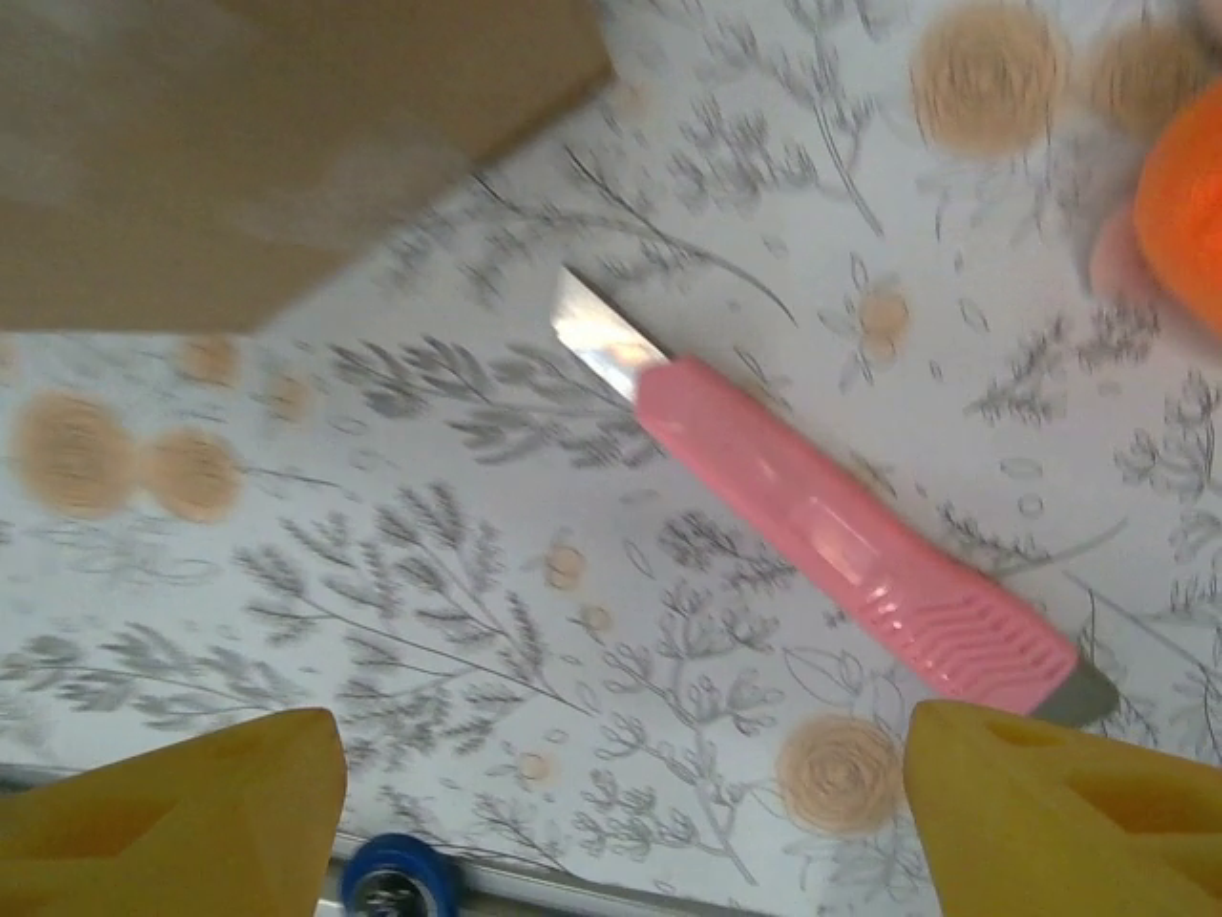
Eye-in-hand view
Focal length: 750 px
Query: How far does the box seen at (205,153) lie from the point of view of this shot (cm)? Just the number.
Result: 12.8
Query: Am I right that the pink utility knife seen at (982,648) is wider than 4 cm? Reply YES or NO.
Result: NO.
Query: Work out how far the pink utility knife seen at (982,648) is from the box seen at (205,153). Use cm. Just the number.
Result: 21.5
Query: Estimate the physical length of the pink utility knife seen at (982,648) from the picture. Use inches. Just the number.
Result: 7.3
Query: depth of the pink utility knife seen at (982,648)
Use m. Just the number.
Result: 0.203
